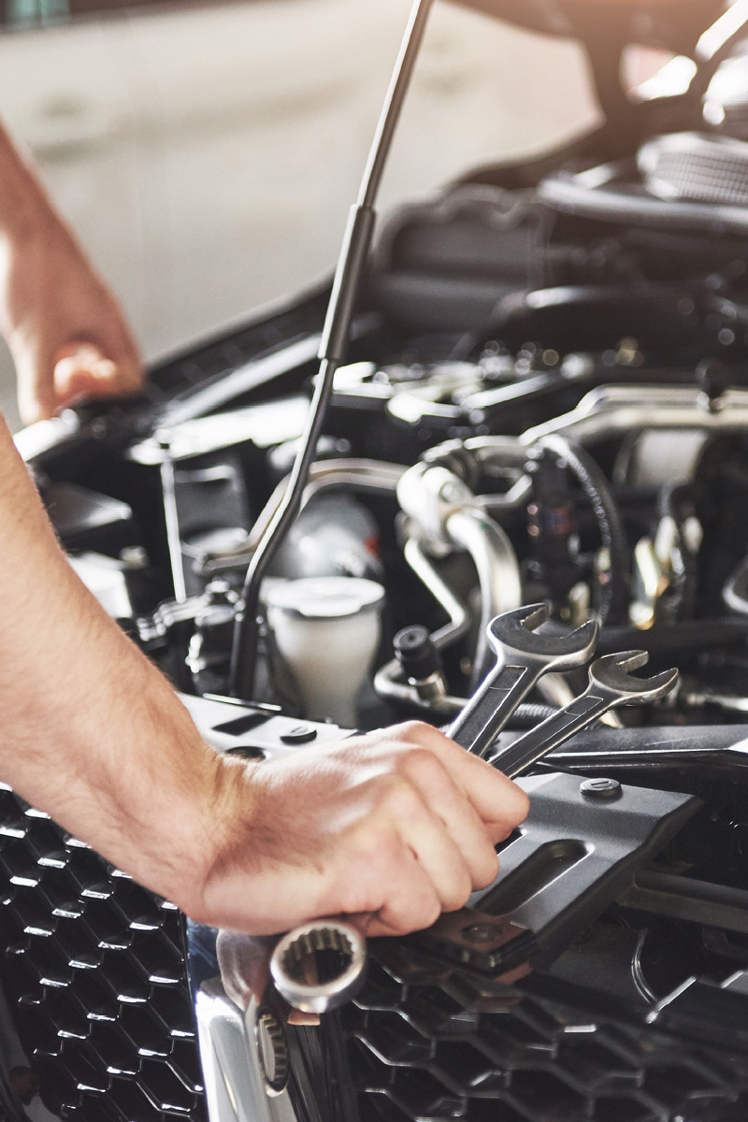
Q: Depth estimate for the silver metal tube at (489, 570), please. Answer in mm.
A: 1125 mm
Q: camera to the open-end wrench at (586, 707) distance pls
Answer in mm.
A: 897 mm
Q: I'm curious how wide the silver metal tube at (489, 570) is. Answer in mm.
A: 26 mm
